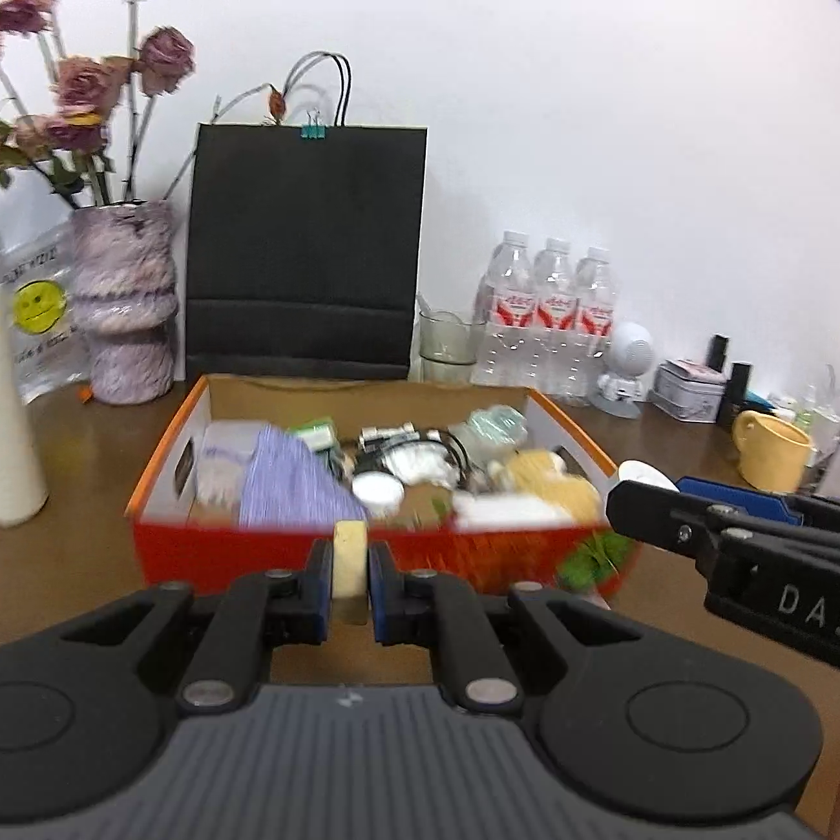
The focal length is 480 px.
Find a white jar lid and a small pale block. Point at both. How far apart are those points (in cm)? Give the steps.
White jar lid: at (377, 492), depth ≈ 37.8 cm
Small pale block: at (349, 569), depth ≈ 12.7 cm
Offset in the image plane ≈ 2.2 cm
Depth offset = 37.8 - 12.7 = 25.1 cm
Distance = √(offset in the image plane² + depth offset²) = √(2.2² + 25.1²) = 25.2 cm
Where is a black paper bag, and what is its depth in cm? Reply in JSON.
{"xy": [306, 252], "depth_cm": 47.6}
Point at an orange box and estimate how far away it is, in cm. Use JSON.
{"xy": [290, 556], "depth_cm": 24.9}
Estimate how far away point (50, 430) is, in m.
0.464
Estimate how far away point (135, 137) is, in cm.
38.3
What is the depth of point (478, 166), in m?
0.528
